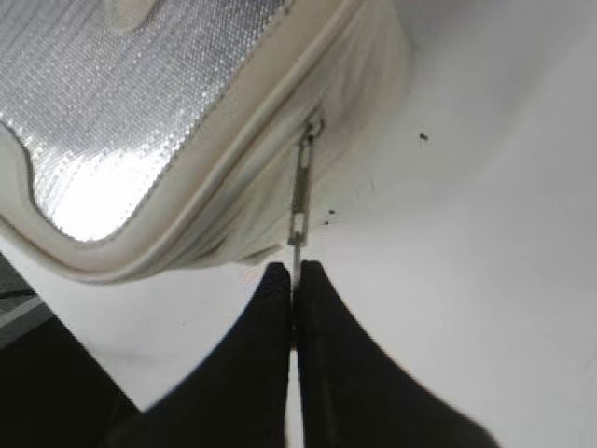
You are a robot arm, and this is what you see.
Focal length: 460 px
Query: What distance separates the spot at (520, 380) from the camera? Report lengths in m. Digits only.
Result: 0.216
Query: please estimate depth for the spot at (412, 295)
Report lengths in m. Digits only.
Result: 0.228
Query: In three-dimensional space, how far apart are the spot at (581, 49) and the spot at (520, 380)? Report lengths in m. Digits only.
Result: 0.154
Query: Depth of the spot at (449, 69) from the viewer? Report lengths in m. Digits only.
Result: 0.222
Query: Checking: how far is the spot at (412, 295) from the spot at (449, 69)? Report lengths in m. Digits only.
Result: 0.111
